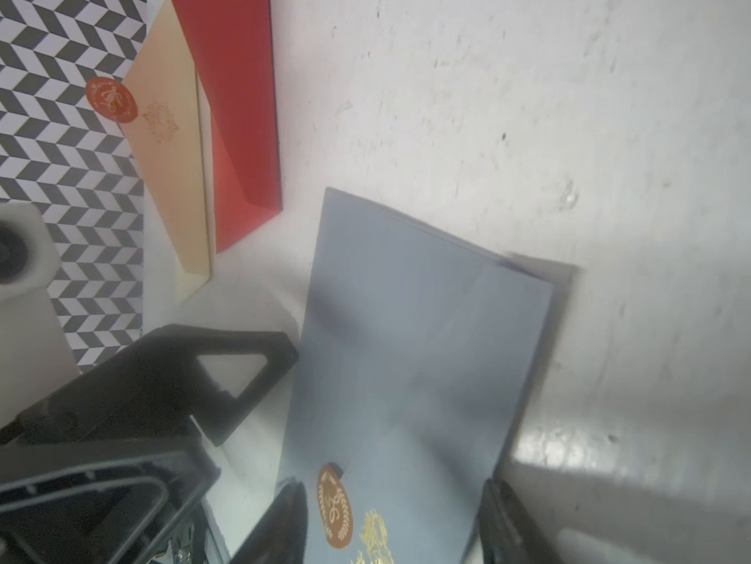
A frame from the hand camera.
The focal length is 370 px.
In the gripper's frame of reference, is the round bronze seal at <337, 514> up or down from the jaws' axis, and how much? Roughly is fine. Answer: The up/down offset of the round bronze seal at <337, 514> from the tool axis, in gripper coordinates, is 6 cm down.
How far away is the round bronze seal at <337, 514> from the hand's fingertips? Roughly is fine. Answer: About 7 cm from the round bronze seal at <337, 514>.
